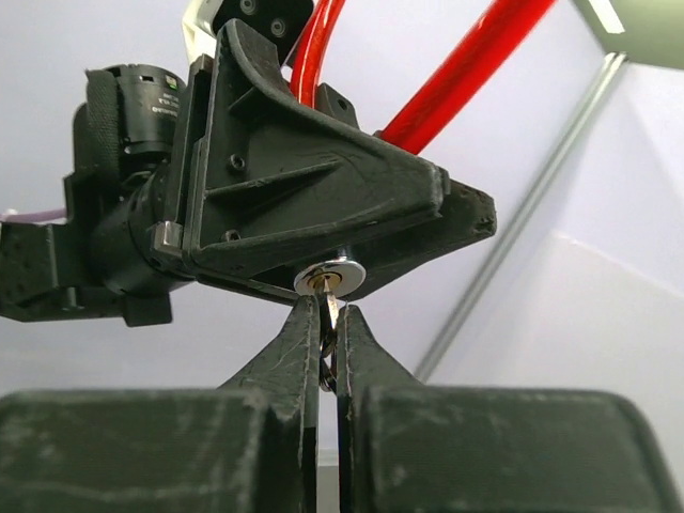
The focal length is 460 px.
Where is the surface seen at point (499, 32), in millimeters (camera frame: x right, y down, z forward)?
(41, -59, 120)

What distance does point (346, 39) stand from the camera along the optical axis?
603 mm

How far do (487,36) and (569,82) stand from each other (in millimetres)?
882

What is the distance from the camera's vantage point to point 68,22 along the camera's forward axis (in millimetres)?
452

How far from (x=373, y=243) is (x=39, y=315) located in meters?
0.211

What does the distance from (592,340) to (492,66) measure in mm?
810

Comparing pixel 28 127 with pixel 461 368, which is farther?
pixel 461 368

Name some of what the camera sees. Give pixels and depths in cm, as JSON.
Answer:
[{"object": "small metal key", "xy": [329, 312], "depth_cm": 13.0}]

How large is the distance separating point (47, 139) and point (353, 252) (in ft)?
1.569

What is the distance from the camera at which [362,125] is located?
67.4 cm

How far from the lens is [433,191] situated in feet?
0.385

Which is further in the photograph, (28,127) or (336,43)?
(336,43)

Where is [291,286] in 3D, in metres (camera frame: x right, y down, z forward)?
(-0.018, 0.011, 0.167)

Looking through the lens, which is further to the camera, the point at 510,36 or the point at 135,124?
the point at 135,124

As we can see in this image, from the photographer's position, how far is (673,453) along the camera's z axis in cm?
68.0

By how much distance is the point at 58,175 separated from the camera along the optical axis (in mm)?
507

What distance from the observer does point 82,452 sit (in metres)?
0.031

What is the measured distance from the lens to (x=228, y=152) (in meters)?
0.162
